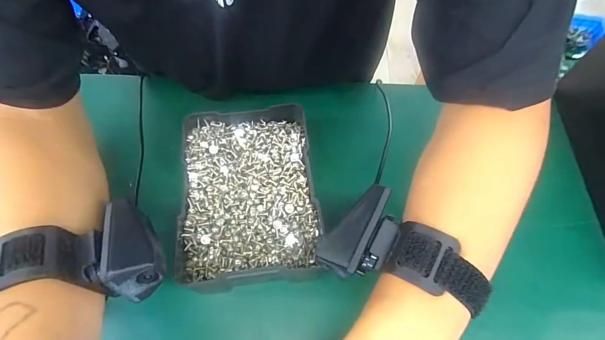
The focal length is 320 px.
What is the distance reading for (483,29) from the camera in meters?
0.19

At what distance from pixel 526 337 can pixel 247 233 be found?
0.24 meters

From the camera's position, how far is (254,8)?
0.24 meters

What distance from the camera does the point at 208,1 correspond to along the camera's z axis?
0.24m

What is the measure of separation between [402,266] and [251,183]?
147mm

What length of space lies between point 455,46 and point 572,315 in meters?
0.25

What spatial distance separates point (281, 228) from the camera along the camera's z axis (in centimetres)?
26.3

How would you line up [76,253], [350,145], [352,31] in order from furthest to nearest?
[350,145]
[352,31]
[76,253]

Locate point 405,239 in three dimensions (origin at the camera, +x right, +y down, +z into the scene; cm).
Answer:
(6.3, 4.3, 19.4)

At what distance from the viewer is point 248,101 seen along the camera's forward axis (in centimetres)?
37.4

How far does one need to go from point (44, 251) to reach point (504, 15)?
29.1 centimetres

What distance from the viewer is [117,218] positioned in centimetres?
21.1

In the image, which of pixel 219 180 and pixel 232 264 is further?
pixel 219 180

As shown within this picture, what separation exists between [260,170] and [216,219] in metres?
0.06

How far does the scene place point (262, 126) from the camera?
1.028 feet

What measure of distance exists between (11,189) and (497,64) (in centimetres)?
31.0

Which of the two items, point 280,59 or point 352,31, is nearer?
point 352,31

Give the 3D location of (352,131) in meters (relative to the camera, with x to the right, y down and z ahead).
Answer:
(0.058, -0.045, 0.365)

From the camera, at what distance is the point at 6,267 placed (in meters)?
0.17

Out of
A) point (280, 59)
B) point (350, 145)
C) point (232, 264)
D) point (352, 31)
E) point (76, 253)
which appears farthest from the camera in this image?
point (350, 145)

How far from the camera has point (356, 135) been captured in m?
0.36

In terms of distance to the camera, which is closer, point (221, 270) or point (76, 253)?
point (76, 253)

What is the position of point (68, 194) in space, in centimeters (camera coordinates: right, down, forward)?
(-16.0, 1.7, 21.7)
